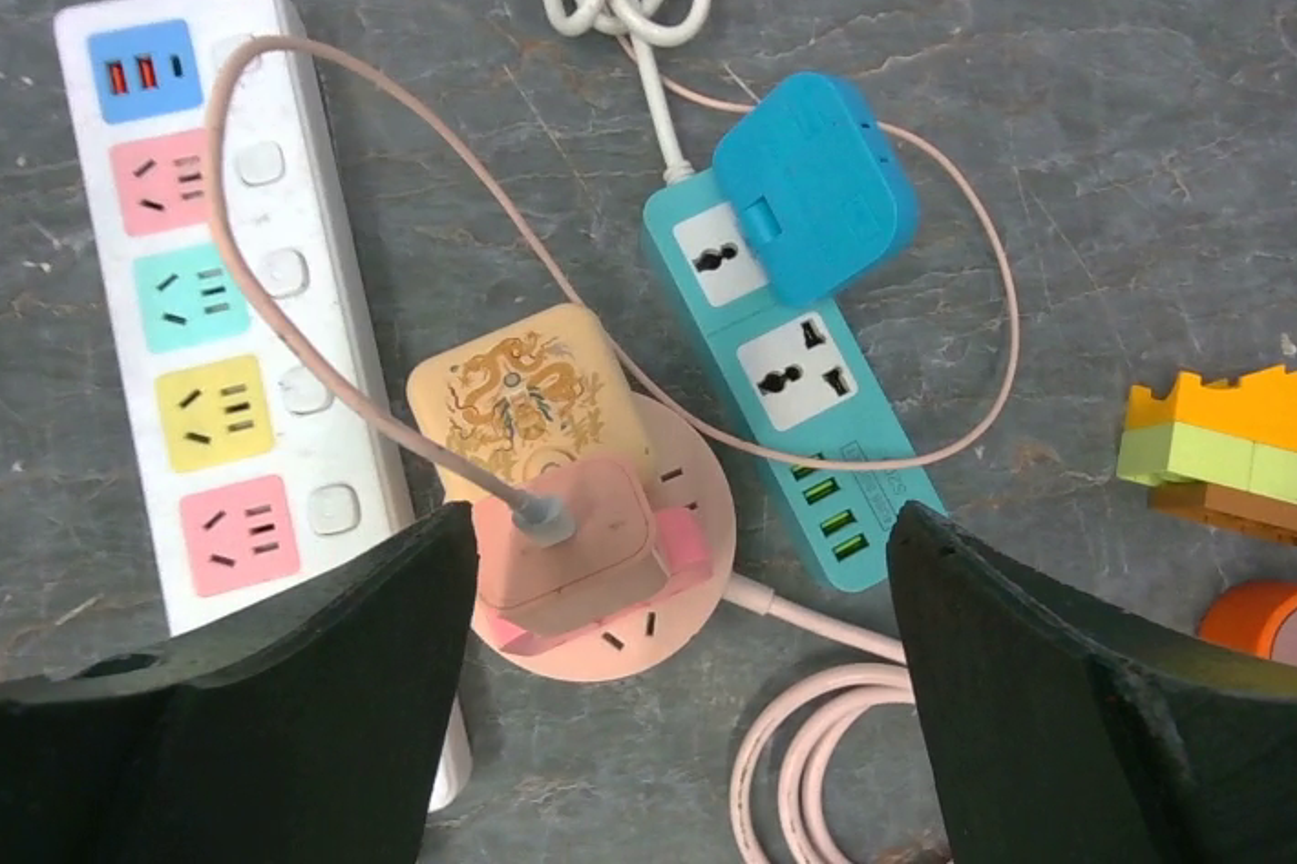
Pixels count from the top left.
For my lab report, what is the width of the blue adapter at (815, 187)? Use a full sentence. The width of the blue adapter at (815, 187) is 56 millimetres.
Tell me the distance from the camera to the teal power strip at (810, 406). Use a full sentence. The distance between the lens and the teal power strip at (810, 406) is 276 millimetres.
